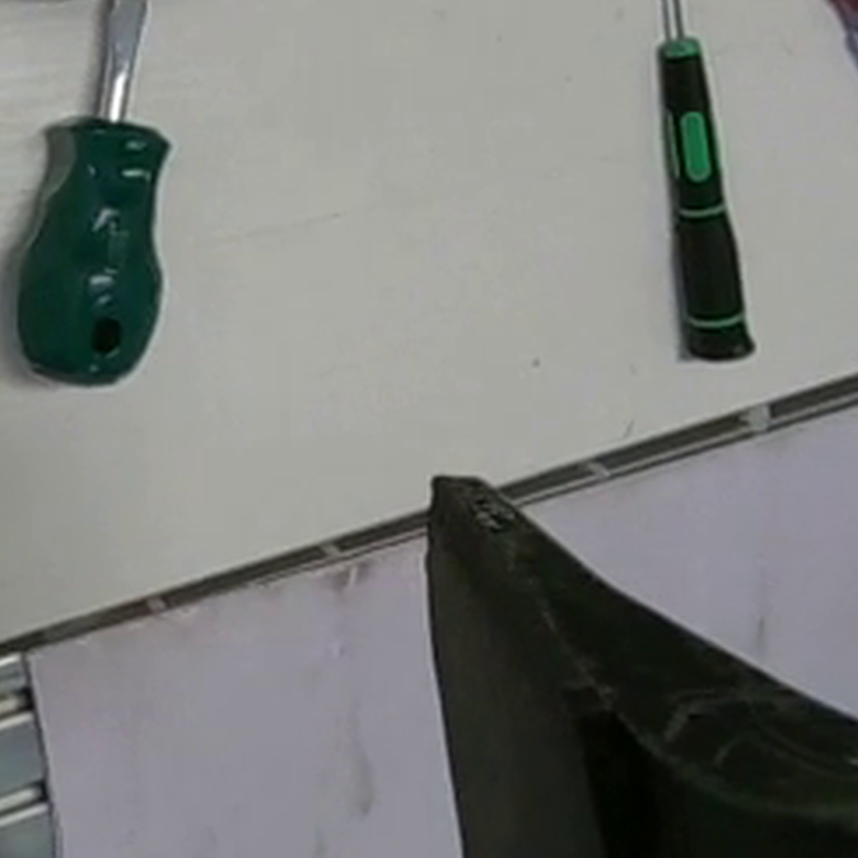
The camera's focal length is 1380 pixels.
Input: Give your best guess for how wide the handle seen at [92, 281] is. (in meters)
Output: The real width of the handle seen at [92, 281] is roughly 0.029 meters.
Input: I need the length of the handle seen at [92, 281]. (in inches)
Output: End to end, the handle seen at [92, 281] spans about 2.3 inches.
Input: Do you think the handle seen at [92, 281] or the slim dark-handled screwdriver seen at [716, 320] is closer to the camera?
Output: Looking at the handle seen at [92, 281] and the slim dark-handled screwdriver seen at [716, 320], what sits nearer the lens is the handle.
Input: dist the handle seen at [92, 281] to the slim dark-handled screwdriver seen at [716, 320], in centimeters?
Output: distance from the handle seen at [92, 281] to the slim dark-handled screwdriver seen at [716, 320] is roughly 20.8 centimeters
